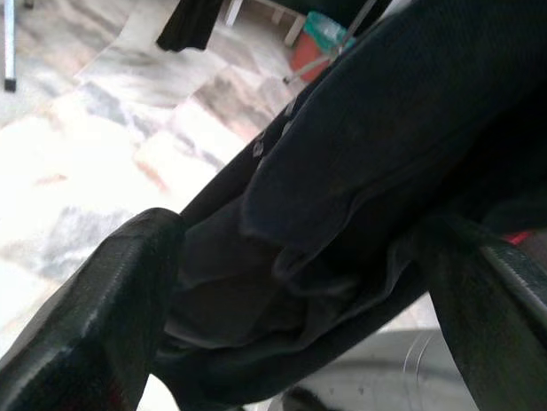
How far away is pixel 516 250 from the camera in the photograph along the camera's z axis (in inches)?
2.84

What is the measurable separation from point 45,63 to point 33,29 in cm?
14.7

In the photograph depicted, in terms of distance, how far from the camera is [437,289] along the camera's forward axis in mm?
86

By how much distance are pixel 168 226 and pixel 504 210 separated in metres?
0.089

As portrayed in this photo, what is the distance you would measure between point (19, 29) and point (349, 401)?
4.188 ft

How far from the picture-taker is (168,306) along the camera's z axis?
8.3 centimetres

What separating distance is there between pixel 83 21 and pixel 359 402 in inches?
54.37

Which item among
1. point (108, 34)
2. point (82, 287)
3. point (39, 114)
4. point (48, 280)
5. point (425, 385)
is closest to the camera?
point (82, 287)

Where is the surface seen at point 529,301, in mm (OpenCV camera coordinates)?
(44, 16, 60)

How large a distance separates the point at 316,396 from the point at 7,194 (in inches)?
30.51

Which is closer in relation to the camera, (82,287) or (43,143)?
(82,287)

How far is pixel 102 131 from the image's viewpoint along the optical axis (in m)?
0.969

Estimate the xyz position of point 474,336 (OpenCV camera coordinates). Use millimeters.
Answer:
(40, 26, 71)

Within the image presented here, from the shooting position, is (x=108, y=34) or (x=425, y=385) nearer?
(x=425, y=385)

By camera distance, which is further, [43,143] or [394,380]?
[43,143]

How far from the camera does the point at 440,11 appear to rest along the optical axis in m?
0.071

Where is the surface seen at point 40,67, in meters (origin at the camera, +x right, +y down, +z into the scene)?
(-0.649, -0.385, 0.992)

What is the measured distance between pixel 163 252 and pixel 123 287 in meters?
0.020

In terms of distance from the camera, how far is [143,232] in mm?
77

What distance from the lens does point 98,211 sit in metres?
0.838

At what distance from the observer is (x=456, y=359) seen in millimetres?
79

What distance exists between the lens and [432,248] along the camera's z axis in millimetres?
90

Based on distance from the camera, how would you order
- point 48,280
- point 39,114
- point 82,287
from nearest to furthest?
point 82,287 < point 48,280 < point 39,114
